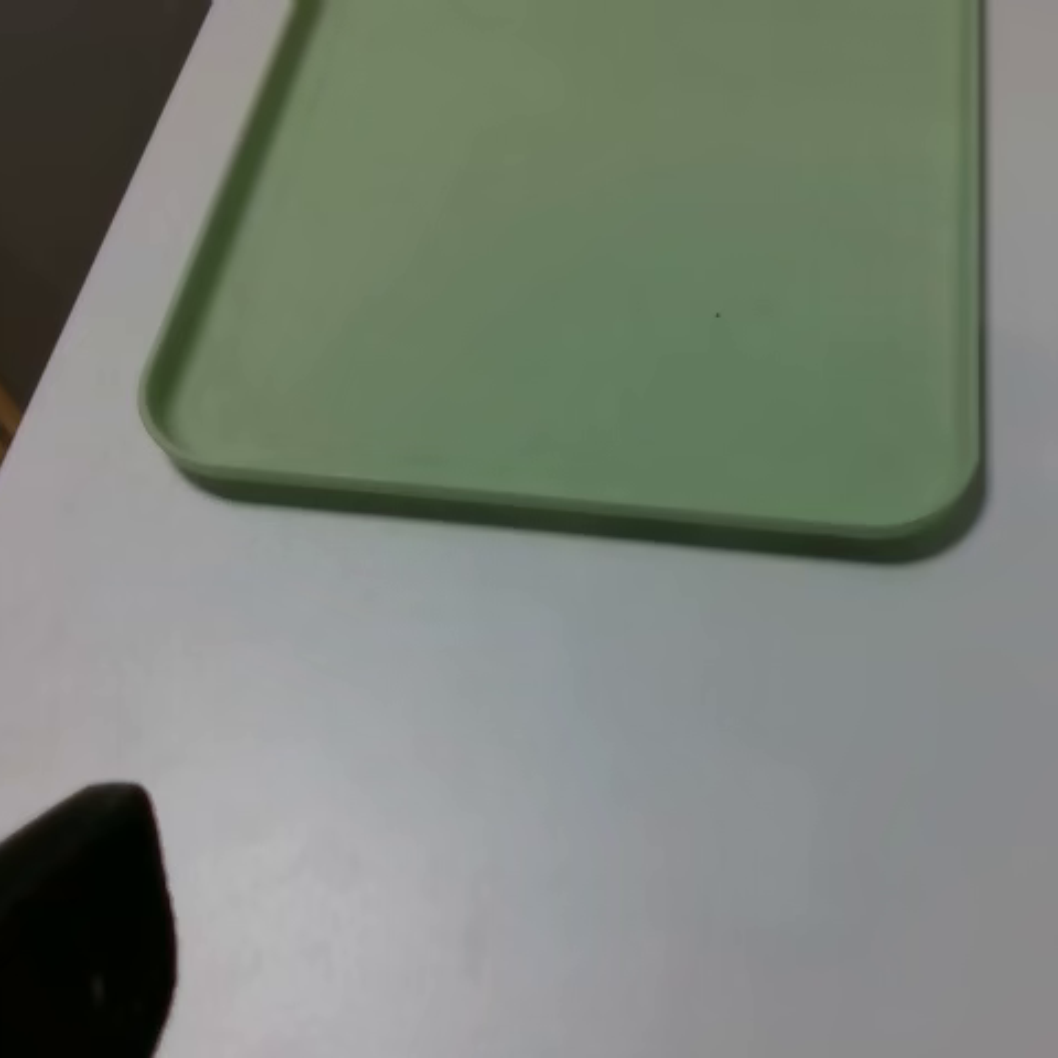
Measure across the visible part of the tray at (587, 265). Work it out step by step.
True size ≈ 26.8 cm
Opposite edges: (186, 276), (982, 280)
Size in the image = sqrt((982 - 186)^2 + (280 - 276)^2) = 796 px
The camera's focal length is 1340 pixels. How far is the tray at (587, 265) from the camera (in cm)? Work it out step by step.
Depth = focal length * true size / size in the image = 1340 * 26.8 / 796 = 45.1 cm
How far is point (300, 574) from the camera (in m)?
0.40
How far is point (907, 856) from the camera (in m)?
0.36
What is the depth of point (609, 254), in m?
0.47
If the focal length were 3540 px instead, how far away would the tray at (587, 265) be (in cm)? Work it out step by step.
Depth = focal length * true size / size in the image = 3540 * 26.8 / 796 = 119.2 cm
